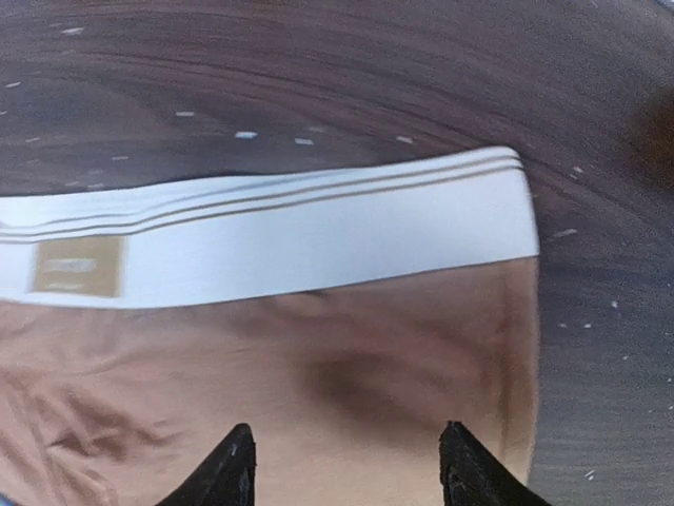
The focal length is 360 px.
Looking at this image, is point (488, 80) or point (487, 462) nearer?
point (487, 462)

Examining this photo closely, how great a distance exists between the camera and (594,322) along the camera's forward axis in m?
0.115

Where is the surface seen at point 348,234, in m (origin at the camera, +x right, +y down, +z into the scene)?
(0.002, -0.005, 0.119)

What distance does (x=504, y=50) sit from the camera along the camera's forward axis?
0.114 m

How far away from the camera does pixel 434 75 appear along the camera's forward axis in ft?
0.381

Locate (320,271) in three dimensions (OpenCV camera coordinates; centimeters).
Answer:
(-0.7, 0.7, 12.0)

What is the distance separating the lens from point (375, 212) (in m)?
0.119

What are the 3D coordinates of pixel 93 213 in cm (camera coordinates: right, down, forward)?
(-10.4, -1.6, 12.5)

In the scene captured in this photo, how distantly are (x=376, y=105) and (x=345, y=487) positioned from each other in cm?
14.5

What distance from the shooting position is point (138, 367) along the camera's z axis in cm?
12.5

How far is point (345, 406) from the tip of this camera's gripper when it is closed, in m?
0.029

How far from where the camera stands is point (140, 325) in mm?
124

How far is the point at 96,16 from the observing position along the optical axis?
0.123 meters

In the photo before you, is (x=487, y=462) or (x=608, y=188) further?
(x=608, y=188)

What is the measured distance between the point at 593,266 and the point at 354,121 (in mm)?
106

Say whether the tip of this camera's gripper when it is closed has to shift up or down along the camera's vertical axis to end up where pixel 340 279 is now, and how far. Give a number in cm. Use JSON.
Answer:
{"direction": "up", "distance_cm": 4.5}

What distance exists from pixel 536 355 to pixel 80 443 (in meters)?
0.212

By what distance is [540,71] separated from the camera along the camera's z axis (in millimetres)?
114

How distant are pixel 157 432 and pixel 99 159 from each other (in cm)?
11.8

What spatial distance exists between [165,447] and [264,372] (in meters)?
0.063

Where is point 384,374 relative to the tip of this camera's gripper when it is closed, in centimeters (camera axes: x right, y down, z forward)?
(1.4, -1.1, 2.8)

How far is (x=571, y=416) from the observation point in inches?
4.58

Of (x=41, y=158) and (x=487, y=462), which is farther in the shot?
(x=41, y=158)

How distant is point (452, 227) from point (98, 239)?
0.454ft

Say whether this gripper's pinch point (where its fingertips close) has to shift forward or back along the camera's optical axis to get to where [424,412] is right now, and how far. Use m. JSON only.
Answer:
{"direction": "forward", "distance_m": 0.027}
